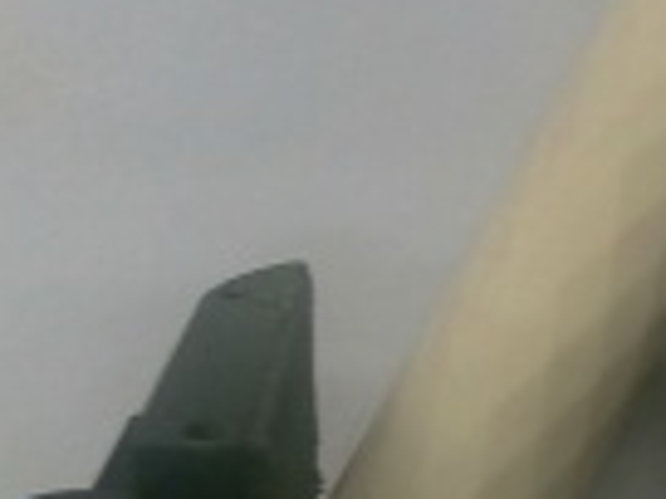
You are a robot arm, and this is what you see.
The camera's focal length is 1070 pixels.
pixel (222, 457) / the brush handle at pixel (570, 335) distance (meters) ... 0.034
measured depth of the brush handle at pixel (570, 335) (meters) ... 0.090
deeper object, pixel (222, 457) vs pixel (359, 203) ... pixel (359, 203)
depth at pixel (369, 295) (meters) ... 0.120
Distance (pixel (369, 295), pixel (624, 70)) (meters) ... 0.036
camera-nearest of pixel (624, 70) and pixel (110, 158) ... pixel (624, 70)
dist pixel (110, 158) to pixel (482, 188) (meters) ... 0.046
